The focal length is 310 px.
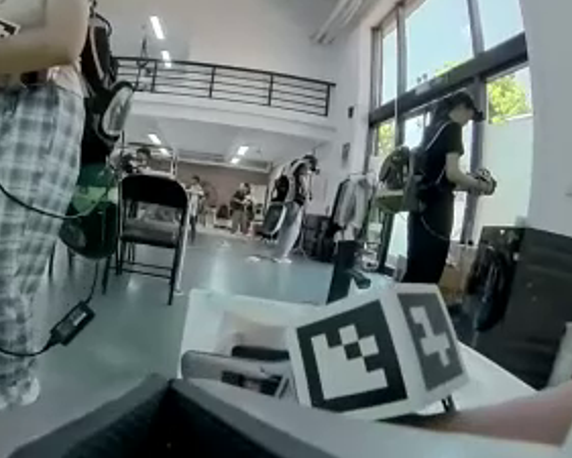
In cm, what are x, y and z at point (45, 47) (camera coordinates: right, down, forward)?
(-43.9, -37.7, 42.6)

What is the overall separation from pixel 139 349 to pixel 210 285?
125.7 cm

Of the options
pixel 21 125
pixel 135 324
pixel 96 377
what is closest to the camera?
pixel 21 125

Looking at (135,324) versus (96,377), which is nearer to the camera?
(96,377)

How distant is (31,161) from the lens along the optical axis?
0.484 meters

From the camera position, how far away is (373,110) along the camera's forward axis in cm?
554.9

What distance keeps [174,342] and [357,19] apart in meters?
6.440

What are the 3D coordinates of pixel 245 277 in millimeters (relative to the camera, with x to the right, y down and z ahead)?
(-380, 477, 2995)

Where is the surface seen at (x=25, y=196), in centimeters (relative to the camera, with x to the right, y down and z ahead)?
(-52.5, -7.4, 47.5)

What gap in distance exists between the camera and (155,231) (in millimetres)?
1952

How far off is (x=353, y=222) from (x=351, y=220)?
4.4 cm

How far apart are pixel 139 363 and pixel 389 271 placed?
4.256m

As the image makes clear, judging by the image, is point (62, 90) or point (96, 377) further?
point (96, 377)

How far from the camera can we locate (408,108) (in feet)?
15.164

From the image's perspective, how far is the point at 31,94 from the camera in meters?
0.472

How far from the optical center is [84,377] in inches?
34.02

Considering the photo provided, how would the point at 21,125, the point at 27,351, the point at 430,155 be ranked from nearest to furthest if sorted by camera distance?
the point at 21,125 < the point at 27,351 < the point at 430,155

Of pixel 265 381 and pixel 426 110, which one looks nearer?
pixel 265 381

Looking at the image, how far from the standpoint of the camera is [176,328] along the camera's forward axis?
1.484m

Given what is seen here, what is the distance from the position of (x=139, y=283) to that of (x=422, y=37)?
513.8cm

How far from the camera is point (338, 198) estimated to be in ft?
17.360

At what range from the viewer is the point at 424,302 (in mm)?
190

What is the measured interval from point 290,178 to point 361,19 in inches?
150.31
